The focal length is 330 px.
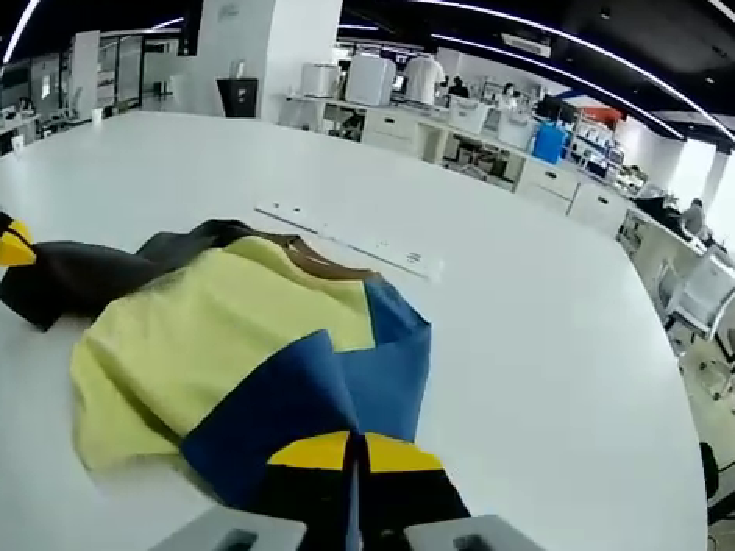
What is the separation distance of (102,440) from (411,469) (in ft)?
0.601

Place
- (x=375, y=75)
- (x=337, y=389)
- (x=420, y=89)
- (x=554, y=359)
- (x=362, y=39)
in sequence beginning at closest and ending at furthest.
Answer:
(x=337, y=389) → (x=554, y=359) → (x=375, y=75) → (x=420, y=89) → (x=362, y=39)

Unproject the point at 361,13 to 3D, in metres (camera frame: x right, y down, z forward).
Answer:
(-0.035, -4.397, 4.219)

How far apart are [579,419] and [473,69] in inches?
244.84

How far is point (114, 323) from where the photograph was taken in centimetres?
21.7

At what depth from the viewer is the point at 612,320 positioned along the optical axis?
1.298ft

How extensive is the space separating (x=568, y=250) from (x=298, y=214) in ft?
1.725

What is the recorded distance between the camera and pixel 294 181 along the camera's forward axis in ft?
1.966

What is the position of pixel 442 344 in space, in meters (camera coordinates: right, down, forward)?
(0.073, 0.066, 0.309)

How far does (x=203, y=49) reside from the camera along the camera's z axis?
2.369 metres

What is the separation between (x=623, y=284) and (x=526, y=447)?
49.4 centimetres

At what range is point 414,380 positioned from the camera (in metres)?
0.252

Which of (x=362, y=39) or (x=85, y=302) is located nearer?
(x=85, y=302)

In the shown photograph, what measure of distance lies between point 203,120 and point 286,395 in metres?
1.313

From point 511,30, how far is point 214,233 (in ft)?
19.558

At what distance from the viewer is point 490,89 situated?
15.969 ft

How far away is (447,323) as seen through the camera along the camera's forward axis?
33.4 cm

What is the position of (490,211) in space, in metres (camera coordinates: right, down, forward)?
(0.264, -0.136, 0.659)

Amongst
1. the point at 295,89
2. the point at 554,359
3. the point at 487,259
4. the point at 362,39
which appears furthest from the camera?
the point at 362,39

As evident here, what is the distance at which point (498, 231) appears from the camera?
1.875ft

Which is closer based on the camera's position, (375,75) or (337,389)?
(337,389)

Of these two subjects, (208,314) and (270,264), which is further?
(270,264)

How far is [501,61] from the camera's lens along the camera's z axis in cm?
459.6
